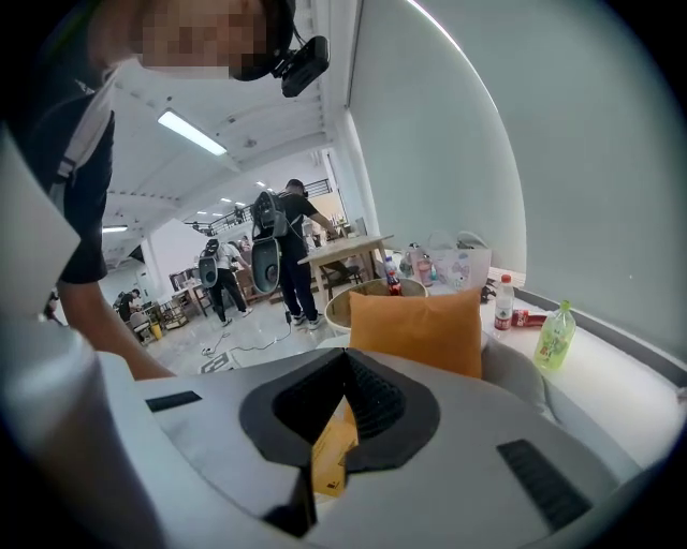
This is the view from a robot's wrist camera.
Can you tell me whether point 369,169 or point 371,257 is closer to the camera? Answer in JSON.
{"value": "point 369,169"}
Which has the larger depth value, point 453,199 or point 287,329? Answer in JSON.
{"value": "point 287,329"}
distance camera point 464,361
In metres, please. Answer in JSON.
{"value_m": 0.31}
